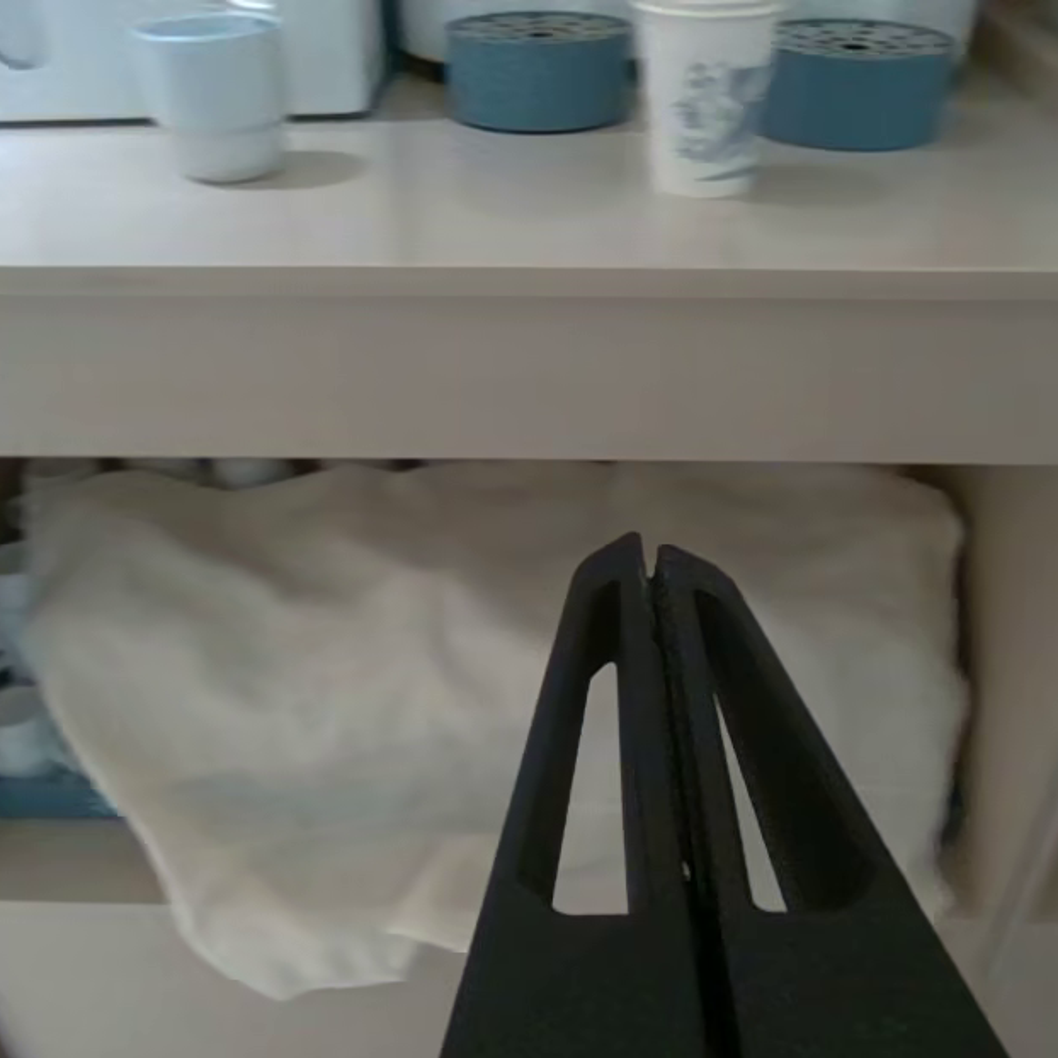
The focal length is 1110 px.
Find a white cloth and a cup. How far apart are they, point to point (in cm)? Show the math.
White cloth: at (291, 631), depth ≈ 81.3 cm
Cup: at (208, 53), depth ≈ 56.6 cm
Gap across the image ≈ 30.0 cm
Depth gap = 81.3 − 56.6 = 24.7 cm
Straight-line distance = √(gap across the image² + depth gap²) = √(30.0² + 24.7²) = 38.9 cm
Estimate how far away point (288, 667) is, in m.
0.81
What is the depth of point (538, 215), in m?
0.57
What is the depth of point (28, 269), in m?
0.52
